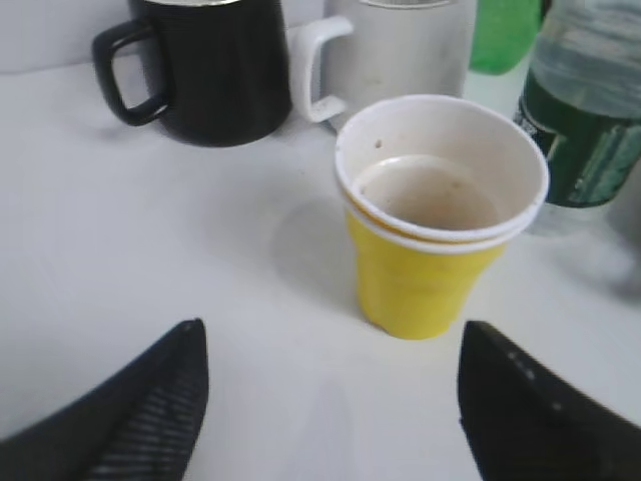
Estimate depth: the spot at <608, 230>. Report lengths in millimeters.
257 millimeters
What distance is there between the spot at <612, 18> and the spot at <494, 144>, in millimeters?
64 millimeters
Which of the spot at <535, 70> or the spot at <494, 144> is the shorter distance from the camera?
the spot at <494, 144>
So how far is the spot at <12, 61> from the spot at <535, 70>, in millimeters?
342 millimeters
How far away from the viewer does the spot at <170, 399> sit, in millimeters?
95 millimeters
